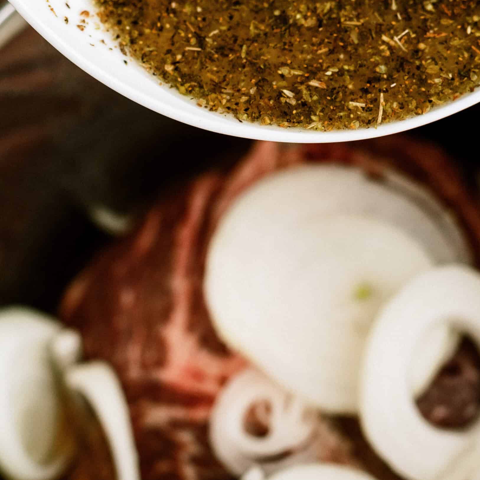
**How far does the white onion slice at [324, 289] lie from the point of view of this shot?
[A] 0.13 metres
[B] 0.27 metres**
[B]

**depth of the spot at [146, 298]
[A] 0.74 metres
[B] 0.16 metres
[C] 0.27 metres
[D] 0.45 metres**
[C]

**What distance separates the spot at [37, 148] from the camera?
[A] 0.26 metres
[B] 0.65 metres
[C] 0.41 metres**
[A]

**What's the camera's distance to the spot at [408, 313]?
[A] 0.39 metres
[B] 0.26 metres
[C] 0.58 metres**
[B]

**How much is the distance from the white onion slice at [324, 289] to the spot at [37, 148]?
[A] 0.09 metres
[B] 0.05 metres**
[A]

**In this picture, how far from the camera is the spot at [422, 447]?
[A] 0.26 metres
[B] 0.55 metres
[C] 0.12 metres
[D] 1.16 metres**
[A]

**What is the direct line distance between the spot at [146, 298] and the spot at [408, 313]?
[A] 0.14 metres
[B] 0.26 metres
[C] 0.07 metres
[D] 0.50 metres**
[C]

